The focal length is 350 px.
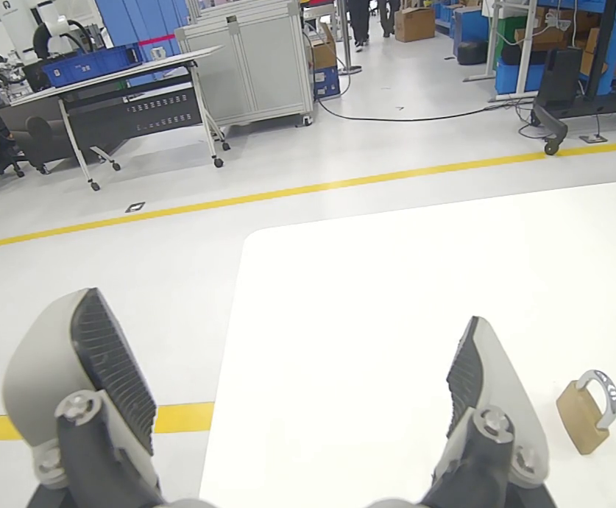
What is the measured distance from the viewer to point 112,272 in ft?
6.209

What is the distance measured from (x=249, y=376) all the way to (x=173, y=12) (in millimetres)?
6531

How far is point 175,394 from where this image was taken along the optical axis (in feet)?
3.896

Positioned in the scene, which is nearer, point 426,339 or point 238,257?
point 426,339

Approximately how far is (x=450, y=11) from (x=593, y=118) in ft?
13.066

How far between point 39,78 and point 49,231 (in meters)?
1.384

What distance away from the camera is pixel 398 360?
0.325 m

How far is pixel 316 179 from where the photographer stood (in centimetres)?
237.6

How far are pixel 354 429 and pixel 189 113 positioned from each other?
3011mm

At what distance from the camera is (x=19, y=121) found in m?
3.296

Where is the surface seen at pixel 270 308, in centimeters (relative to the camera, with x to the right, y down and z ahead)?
(-4.3, 6.2, 40.4)

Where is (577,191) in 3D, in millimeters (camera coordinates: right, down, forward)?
(377, -88, 501)

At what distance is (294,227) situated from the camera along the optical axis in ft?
1.724

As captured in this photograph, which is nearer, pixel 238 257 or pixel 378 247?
pixel 378 247

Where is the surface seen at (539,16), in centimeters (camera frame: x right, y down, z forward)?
(183.7, -188.4, 293.1)

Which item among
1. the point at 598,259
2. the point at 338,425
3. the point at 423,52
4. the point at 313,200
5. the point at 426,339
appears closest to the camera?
the point at 338,425

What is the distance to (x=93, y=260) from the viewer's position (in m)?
2.026

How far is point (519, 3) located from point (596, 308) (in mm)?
3674

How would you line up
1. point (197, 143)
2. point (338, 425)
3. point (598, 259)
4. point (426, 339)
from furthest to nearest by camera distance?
point (197, 143) → point (598, 259) → point (426, 339) → point (338, 425)

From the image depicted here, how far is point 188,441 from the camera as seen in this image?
100.6cm

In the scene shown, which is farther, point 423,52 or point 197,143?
point 423,52

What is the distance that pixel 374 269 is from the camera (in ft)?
1.405

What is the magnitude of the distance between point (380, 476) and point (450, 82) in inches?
158.27
